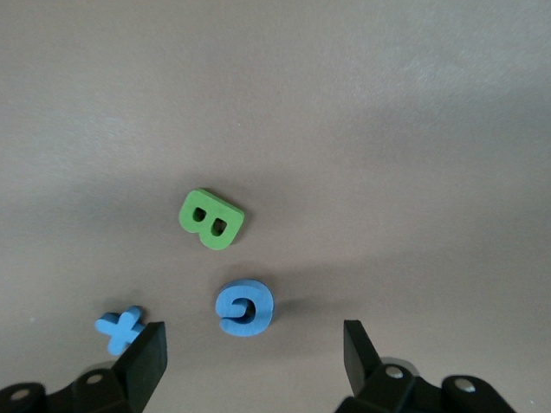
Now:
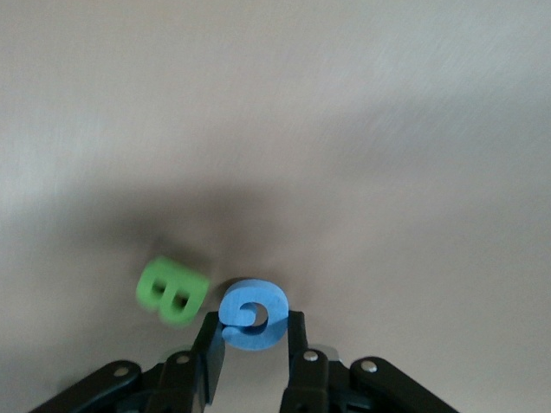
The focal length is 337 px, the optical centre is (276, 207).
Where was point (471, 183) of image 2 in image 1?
[491, 128]
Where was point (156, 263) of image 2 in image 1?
[198, 192]
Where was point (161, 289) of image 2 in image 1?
[201, 216]
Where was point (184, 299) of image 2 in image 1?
[223, 225]
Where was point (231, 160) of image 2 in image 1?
[270, 99]
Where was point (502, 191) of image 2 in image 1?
[519, 136]
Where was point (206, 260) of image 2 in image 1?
[242, 192]
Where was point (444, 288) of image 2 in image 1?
[460, 227]
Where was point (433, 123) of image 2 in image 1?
[459, 69]
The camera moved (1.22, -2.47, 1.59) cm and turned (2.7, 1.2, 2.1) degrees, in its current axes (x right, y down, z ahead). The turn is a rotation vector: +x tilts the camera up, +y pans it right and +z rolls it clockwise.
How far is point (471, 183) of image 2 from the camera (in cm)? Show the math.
In image 1: (491, 128)
Lens distortion: small
Corrected for the turn = (491, 128) rotated by (-2.7, -1.2, -2.1) degrees = (476, 138)
Shift in y = 138 − 183 = -45 px
Pixels from centre = 138 − 207 = -69 px
Depth = (focal length × move down − pixels from centre × move ahead) ÷ shift = (337 × (-2.47) − (-69) × 1.59) ÷ (-45) = (-832.39 − (-109.71)) ÷ (-45) = -722.68 ÷ (-45) = 16.1 cm
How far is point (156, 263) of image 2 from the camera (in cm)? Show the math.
In image 1: (198, 192)
Lens distortion: small
Corrected for the turn = (198, 192) rotated by (-2.7, -1.2, -2.1) degrees = (190, 211)
Shift in y = 211 − 263 = -52 px
Pixels from centre = 211 − 207 = 4 px
Depth = (focal length × move down − pixels from centre × move ahead) ÷ shift = (337 × (-2.47) − 4 × 1.59) ÷ (-52) = (-832.39 − 6.36) ÷ (-52) = -838.75 ÷ (-52) = 16.1 cm
